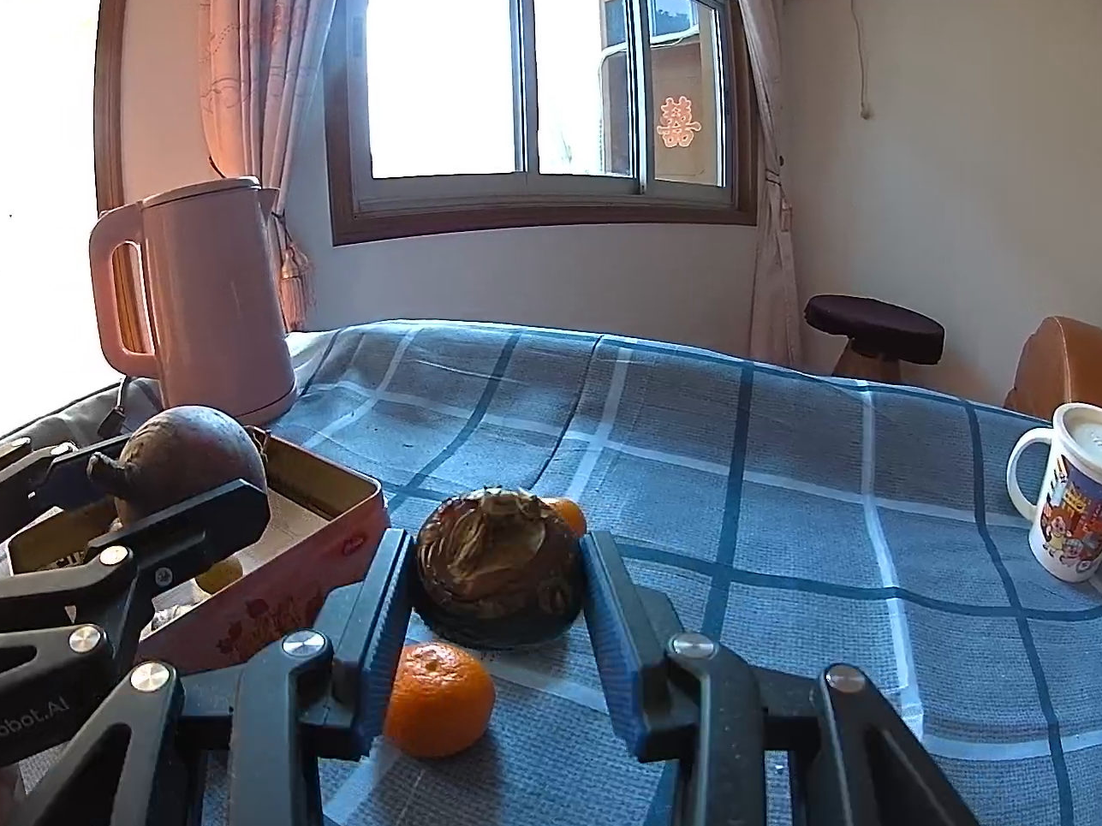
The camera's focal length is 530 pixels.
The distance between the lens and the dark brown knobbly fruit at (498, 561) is 4.1 inches.
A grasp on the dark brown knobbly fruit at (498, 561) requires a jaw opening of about 1.4 inches.
